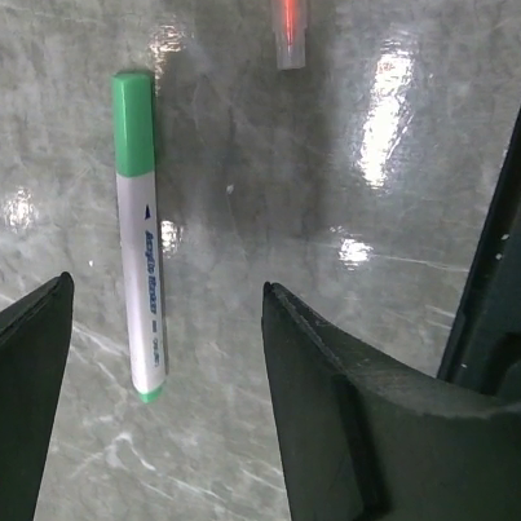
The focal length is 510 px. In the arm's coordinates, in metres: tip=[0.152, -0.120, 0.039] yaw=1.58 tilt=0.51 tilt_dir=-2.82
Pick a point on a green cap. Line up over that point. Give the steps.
Green cap: pixel (132, 87)
Going straight down, the gripper lands at: (187, 247)
Error right in the image ≈ -0.015 m
Error up in the image ≈ 0.056 m
Image right, in the arm's axes = (cos(yaw), sin(yaw)) = (cos(1.58), sin(1.58)) = (-0.009, 1.000)
Image up, in the arm's axes = (-sin(yaw), cos(yaw)) = (-1.000, -0.009)
Move = error right * image right + error up * image up = -0.015 * (-0.009, 1.000) + 0.056 * (-1.000, -0.009) = (-0.056, -0.016) m
Target = tip + move = (0.152, -0.120) + (-0.056, -0.016) = (0.096, -0.136) m
Distance to move = sqrt((-0.056)^2 + (-0.016)^2) = 0.058 m
Lined up before moving (within 0.02 m)? 0.058 >= 0.02, so no
